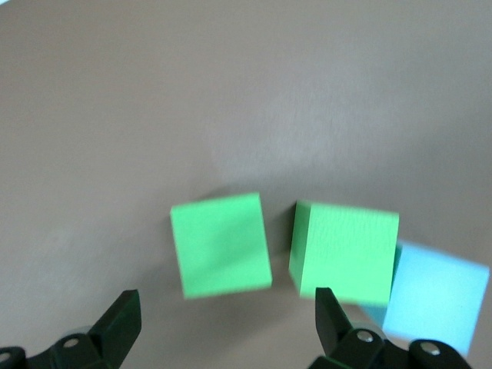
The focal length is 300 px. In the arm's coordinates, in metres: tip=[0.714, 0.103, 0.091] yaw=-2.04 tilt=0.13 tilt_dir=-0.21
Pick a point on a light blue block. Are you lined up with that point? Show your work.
Light blue block: pixel (434, 307)
Where the gripper would land: (233, 275)
Gap right in the image ≈ 0.137 m
Gap up in the image ≈ -0.025 m
Image right, in the arm's axes = (cos(yaw), sin(yaw)) = (cos(-2.04), sin(-2.04)) = (-0.452, -0.892)
Image up, in the arm's axes = (-sin(yaw), cos(yaw)) = (0.892, -0.452)
Move = gap right × image right + gap up × image up = 0.137 × (-0.452, -0.892) + (-0.025) × (0.892, -0.452) = (-0.084, -0.111) m
Target = tip + move = (0.714, 0.103) + (-0.084, -0.111) = (0.630, -0.008) m
Distance to move = √((-0.084)² + (-0.111)²) = 0.139 m
Lined up (within 0.02 m)? 0.139 ≥ 0.02, so no
